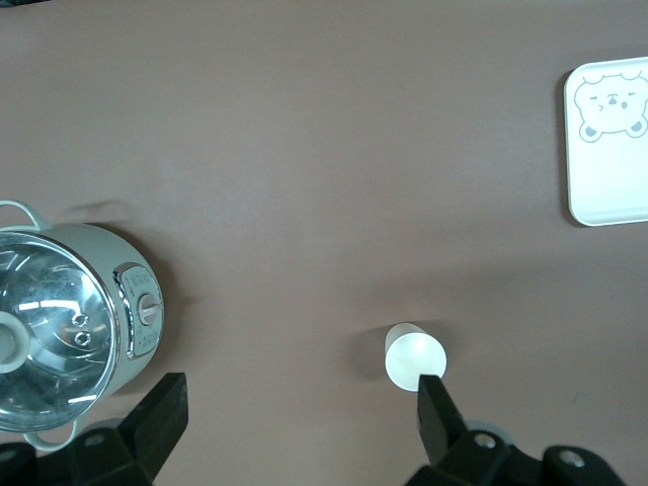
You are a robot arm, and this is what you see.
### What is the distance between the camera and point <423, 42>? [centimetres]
About 54.1 centimetres

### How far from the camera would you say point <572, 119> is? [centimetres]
About 54.1 centimetres

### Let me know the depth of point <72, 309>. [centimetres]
About 49.9 centimetres

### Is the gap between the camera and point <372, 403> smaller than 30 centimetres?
No

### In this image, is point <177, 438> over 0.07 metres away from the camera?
Yes

